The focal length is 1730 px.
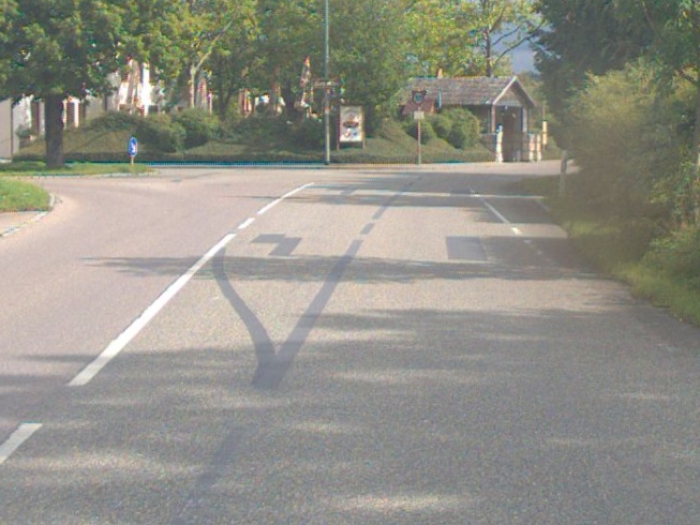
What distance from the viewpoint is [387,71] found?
68195 mm

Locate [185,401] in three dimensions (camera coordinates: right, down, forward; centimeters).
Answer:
(-97, 78, 1044)

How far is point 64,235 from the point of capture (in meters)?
26.8

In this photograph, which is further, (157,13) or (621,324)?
(157,13)

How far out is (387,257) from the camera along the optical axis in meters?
22.4

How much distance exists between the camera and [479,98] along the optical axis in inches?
3124

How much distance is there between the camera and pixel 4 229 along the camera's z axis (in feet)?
92.9

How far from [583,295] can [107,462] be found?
972cm

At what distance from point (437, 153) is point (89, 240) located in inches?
1920

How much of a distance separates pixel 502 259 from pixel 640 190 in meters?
2.87

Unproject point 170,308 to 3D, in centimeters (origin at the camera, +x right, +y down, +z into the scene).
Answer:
(-165, 39, 1606)

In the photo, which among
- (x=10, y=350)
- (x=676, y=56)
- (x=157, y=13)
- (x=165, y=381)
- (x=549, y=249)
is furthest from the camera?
(x=157, y=13)

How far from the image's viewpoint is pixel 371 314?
1532 cm

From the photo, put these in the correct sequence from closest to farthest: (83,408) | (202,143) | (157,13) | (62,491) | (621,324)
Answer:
(62,491)
(83,408)
(621,324)
(157,13)
(202,143)

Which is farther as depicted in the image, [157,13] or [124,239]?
[157,13]

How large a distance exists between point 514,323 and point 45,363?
4567 millimetres

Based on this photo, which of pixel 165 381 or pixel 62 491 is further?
pixel 165 381

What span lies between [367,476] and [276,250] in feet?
51.4

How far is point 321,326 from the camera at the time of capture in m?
14.5

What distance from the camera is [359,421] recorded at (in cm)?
959

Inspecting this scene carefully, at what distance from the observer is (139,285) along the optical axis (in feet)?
60.2

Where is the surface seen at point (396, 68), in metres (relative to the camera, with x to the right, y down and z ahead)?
(1.84, -7.40, 68.87)

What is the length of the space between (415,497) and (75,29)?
153 feet
